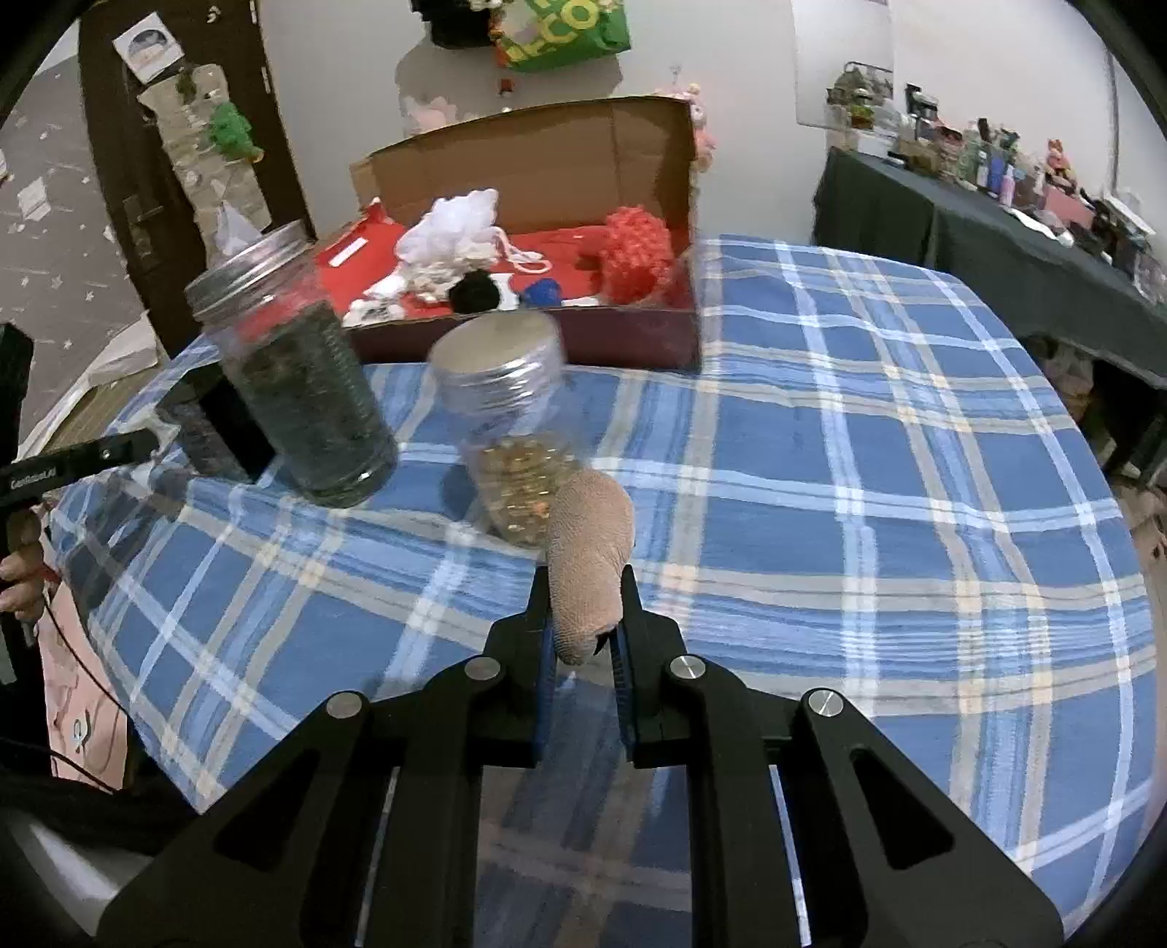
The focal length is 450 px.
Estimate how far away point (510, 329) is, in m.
0.131
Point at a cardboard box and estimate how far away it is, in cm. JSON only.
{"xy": [561, 165], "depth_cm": 37.6}
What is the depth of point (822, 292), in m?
0.288
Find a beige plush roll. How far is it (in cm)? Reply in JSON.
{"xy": [589, 528], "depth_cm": 10.7}
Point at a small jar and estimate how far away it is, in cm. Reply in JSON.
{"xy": [496, 367], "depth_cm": 11.8}
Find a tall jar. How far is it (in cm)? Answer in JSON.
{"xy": [265, 308], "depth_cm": 12.9}
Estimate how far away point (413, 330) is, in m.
0.236
